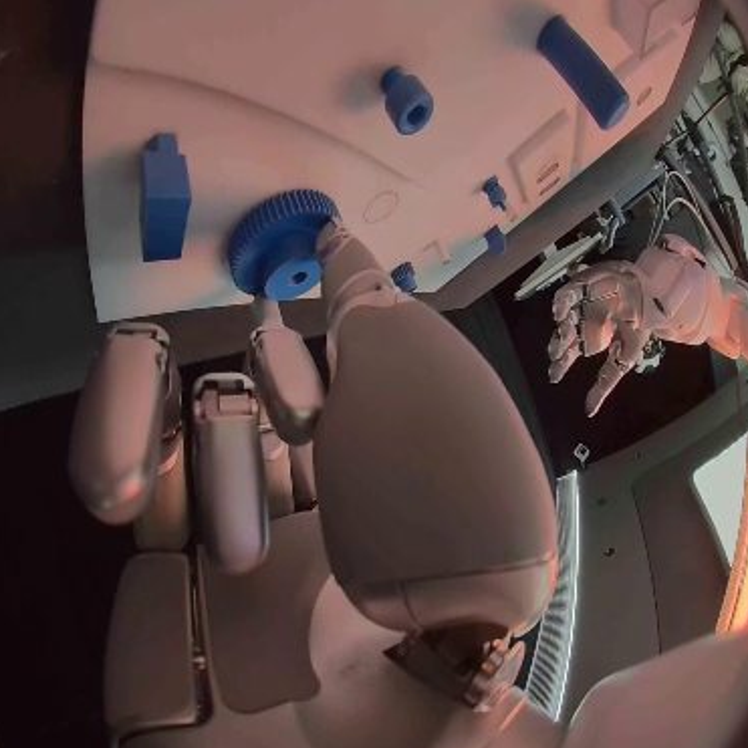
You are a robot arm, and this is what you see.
<question>What is the longest measurement of the blue block located at <166, 196>?</question>
<answer>Roughly 30 mm</answer>
<question>What is the true 3D distance from the blue block located at <166, 196> to the gear located at <283, 242>?</question>
<answer>Roughly 59 mm</answer>
<question>depth from camera for the blue block located at <166, 196></question>
<answer>Roughly 55 mm</answer>
